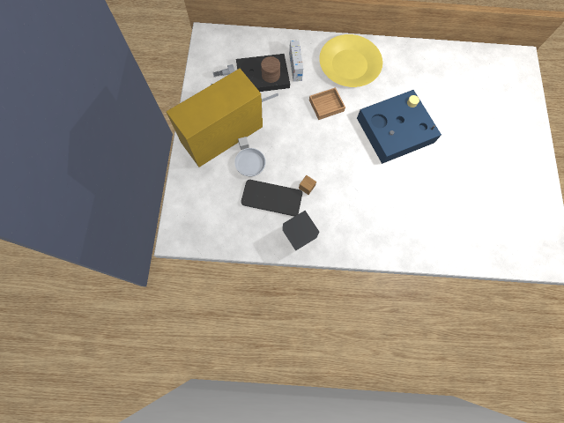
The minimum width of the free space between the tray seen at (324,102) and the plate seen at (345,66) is 0.012 m.
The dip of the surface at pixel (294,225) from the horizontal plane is 0 deg.
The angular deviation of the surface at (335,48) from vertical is 66 deg.
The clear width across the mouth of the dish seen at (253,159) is 0.074 m.
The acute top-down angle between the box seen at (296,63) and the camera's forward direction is 11 deg.
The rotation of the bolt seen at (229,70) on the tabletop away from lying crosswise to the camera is 16 deg.
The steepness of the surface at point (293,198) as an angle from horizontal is 0 deg.
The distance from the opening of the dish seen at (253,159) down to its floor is 0.011 m.
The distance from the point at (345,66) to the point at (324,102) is 0.132 m.
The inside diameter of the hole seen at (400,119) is 0.021 m.
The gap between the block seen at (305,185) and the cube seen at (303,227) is 0.060 m.
